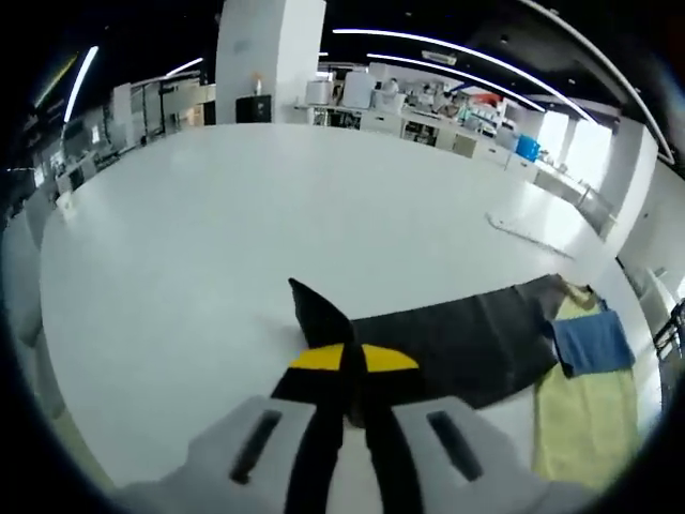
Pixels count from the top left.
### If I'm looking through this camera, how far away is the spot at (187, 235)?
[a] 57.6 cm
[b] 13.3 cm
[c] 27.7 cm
[c] 27.7 cm

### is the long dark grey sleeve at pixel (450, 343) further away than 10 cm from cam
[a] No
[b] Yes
[b] Yes

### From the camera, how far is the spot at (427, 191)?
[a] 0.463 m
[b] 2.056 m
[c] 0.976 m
[a] 0.463 m

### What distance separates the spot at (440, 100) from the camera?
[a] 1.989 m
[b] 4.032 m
[b] 4.032 m

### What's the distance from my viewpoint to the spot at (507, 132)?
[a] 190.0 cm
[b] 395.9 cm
[a] 190.0 cm

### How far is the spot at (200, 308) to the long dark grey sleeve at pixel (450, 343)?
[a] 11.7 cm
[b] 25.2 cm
[b] 25.2 cm

